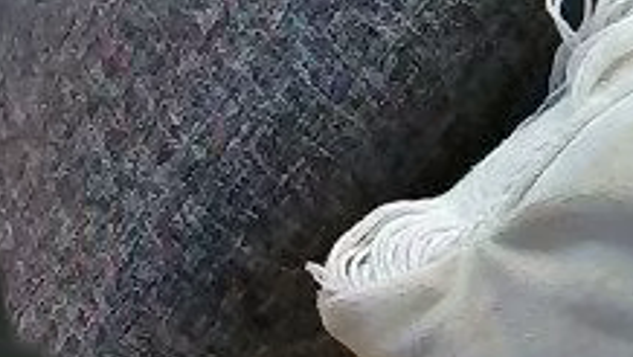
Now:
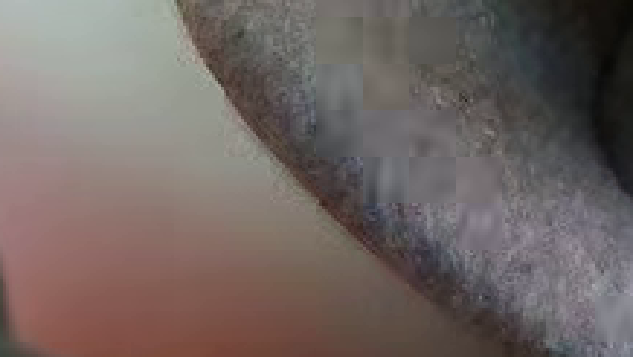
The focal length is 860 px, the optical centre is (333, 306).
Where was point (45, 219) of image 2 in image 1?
out of view
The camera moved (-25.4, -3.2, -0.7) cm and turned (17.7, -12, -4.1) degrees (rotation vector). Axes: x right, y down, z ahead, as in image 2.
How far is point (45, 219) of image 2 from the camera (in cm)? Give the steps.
Match in image 1: out of view, so can't triangulate
Depth ~ 87.3 cm
